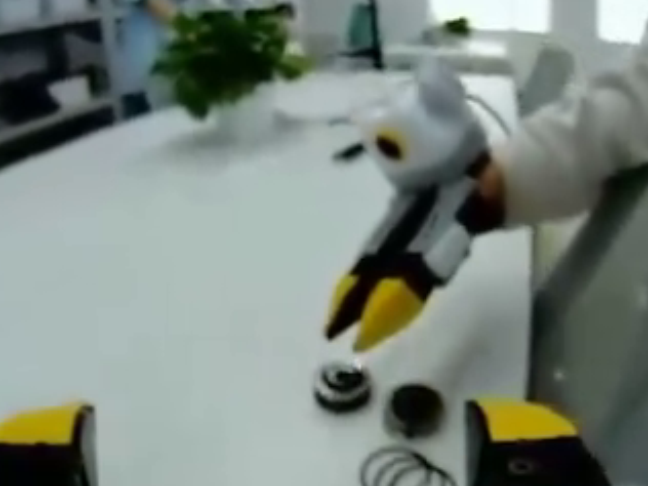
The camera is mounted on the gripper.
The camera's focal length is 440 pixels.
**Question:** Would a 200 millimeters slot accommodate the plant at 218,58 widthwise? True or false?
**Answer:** False

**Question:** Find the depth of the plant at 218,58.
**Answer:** 34.4 inches from the camera.

